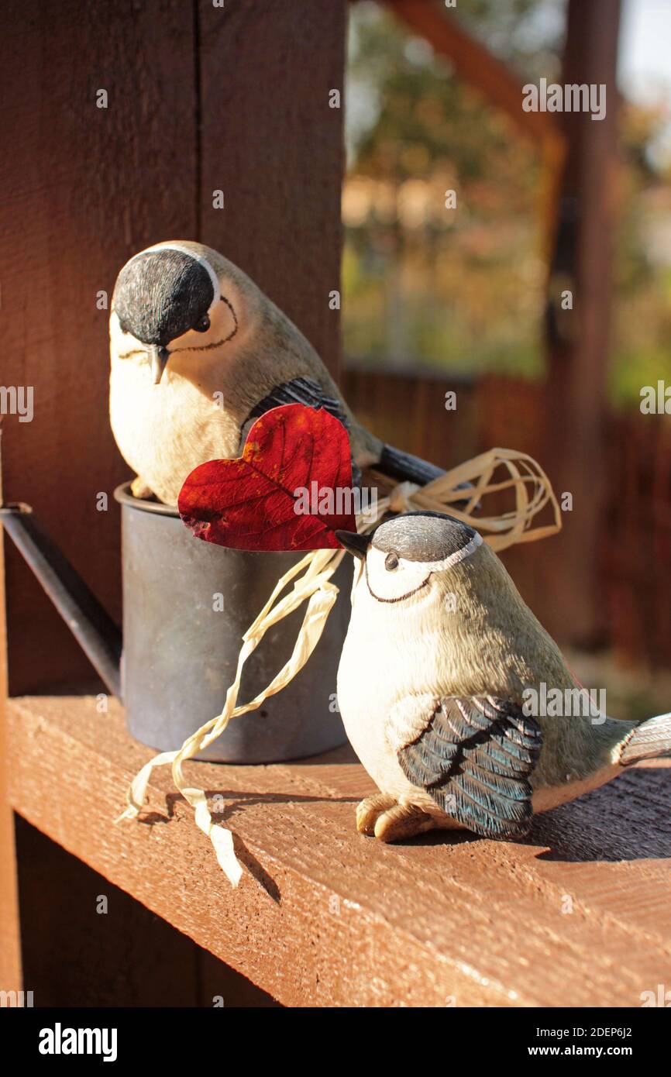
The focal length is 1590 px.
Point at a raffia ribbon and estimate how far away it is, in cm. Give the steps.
Location: (326, 594)
Opposite edges: (116, 820), (521, 452)
Apparent span = √((521 - 116)² + (820 - 452)²) = 547 px
Physical span ≈ 15.9 cm
Distance from the camera = focal length · physical span / apparent span = 1590 · 15.9 / 547 = 46.2 cm
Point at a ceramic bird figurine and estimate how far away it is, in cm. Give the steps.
Location: (210, 369)
Opposite edges: (113, 311), (423, 483)
Apparent span = √((423 - 113)² + (483 - 311)²) = 355 px
Physical span ≈ 9.9 cm
Distance from the camera = focal length · physical span / apparent span = 1590 · 9.9 / 355 = 44.3 cm
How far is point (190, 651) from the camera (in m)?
0.464
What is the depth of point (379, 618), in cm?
40.7
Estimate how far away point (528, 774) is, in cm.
39.6
